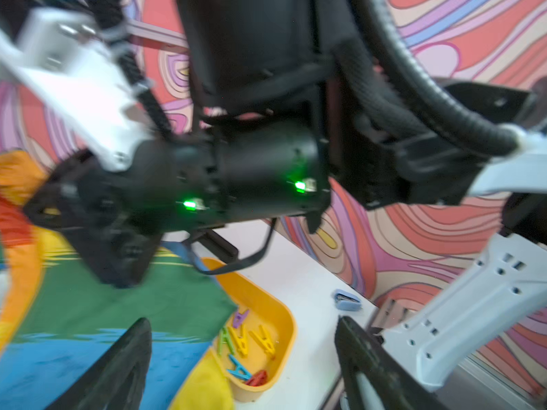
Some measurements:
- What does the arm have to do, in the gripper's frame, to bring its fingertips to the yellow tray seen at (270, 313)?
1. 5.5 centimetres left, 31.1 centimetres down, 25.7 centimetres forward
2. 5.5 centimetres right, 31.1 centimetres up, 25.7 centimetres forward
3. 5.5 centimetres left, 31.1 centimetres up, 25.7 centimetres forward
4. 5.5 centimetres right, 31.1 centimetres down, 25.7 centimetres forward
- 4
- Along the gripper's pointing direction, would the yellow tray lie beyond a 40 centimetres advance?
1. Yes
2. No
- 2
